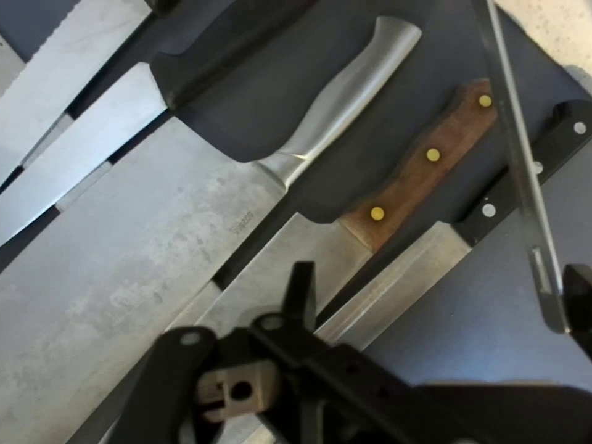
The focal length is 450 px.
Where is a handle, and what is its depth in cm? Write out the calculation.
Pixel: (347, 94)
Edge pixels: (325, 86), (358, 114)
Apparent size = √((358 - 325)² + (114 - 86)²) = 43 px
Physical size ≈ 2.4 cm
Distance = focal length × physical size / apparent size = 450 × 2.4 / 43 = 25.1 cm
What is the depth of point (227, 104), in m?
0.251
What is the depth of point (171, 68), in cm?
24.0
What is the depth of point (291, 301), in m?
0.127
